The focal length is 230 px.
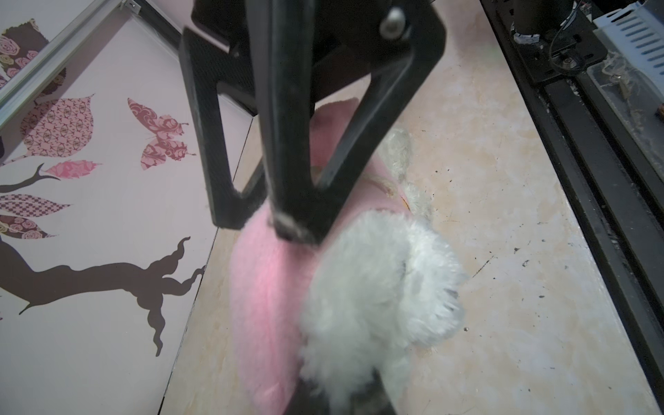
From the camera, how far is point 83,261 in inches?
18.38

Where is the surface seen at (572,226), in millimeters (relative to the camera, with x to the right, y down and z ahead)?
(239, 28, 234)

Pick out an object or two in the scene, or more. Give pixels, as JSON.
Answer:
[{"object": "hoodie", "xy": [265, 287]}]

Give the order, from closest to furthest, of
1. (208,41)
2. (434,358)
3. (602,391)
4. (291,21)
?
(291,21) → (208,41) → (602,391) → (434,358)

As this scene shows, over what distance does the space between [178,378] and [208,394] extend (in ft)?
0.388

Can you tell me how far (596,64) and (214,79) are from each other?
0.417 meters

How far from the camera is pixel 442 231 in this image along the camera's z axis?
303 millimetres

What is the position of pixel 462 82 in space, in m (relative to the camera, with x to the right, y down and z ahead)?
(0.210, -0.177, 0.384)

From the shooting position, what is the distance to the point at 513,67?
34.3 centimetres

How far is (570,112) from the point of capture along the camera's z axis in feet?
0.903

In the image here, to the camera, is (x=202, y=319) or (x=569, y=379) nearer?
(x=569, y=379)

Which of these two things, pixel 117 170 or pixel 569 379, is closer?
pixel 569 379

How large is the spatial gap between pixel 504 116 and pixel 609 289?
0.215m

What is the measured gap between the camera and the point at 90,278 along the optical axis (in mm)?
469

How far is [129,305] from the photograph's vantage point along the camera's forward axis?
0.505 meters

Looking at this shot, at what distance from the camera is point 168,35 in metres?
0.684

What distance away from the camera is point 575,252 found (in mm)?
225

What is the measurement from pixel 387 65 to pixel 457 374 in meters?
0.284
